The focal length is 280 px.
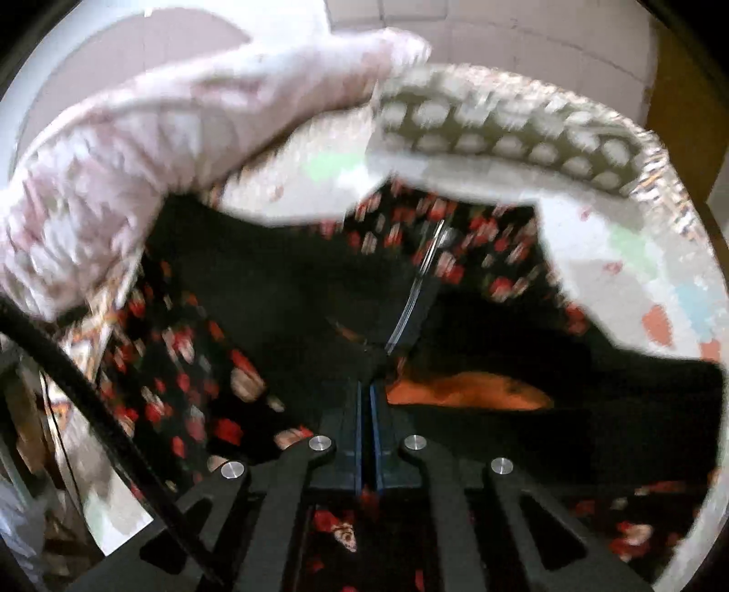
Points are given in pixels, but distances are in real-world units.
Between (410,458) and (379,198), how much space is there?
248 mm

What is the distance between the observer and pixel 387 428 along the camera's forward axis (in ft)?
0.28

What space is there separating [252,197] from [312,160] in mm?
114

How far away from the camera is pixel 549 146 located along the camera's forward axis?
26.3cm

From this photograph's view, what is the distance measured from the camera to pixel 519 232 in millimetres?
222

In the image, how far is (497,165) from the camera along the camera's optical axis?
12.71 inches

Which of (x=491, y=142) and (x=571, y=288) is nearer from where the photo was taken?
(x=571, y=288)

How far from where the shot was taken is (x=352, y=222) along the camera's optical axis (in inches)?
10.17

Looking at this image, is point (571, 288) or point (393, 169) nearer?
point (571, 288)

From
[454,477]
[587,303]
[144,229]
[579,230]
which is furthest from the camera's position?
[144,229]

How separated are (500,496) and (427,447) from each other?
0.03 meters

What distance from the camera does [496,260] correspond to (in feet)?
0.70

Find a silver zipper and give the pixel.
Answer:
(416,291)

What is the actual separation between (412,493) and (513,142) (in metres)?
0.40

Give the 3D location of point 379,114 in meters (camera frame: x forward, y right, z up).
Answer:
(0.327, 0.029, 0.282)

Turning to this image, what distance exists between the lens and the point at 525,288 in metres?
0.19

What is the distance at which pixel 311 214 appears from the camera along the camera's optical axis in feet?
1.03

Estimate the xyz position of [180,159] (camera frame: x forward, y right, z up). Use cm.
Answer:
(32.2, -28.0, 23.9)
